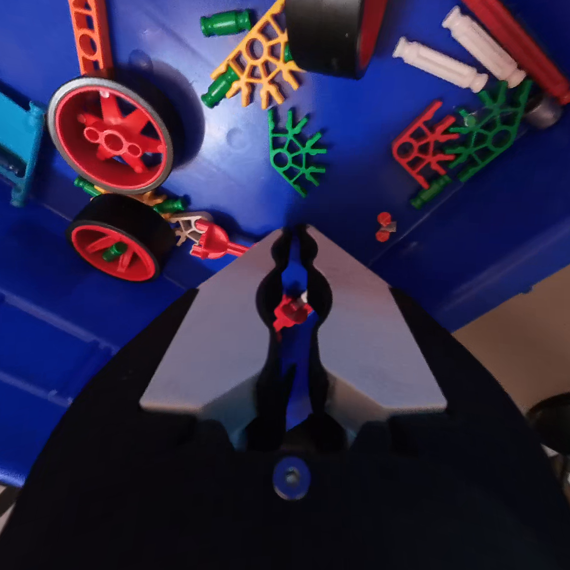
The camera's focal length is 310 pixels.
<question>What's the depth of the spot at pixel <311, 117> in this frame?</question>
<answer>119 millimeters</answer>
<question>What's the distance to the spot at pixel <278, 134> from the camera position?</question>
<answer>121 millimeters</answer>
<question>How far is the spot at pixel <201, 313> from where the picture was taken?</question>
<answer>88 millimeters</answer>
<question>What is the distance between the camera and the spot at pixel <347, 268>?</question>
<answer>103 millimeters</answer>
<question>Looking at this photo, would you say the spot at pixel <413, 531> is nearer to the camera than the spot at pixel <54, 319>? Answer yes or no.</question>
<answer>yes</answer>
